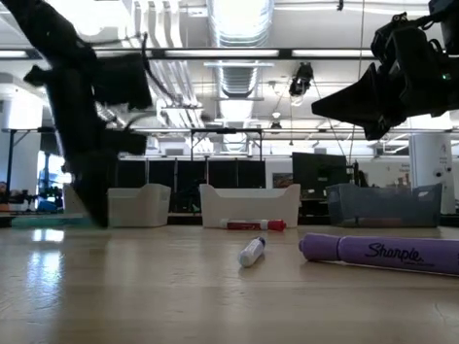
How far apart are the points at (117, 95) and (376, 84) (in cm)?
31.1
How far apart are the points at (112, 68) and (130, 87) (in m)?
0.03
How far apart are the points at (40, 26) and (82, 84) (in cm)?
8.0
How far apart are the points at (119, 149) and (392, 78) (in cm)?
33.4
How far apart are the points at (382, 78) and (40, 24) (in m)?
0.41
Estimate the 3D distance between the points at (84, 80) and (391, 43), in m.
0.35
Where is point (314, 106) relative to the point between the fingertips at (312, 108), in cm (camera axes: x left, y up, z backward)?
-0.1, 0.1, 0.6
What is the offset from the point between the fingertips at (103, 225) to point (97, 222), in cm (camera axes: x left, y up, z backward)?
0.2, 0.7, 1.5
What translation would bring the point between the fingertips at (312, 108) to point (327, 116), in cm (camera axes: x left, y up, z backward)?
-1.7, -1.0, 0.3
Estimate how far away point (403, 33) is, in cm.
28.3
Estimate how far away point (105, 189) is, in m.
0.41
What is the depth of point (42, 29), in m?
0.39
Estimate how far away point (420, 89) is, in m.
0.28
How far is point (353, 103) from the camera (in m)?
0.36
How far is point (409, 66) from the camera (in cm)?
27.7
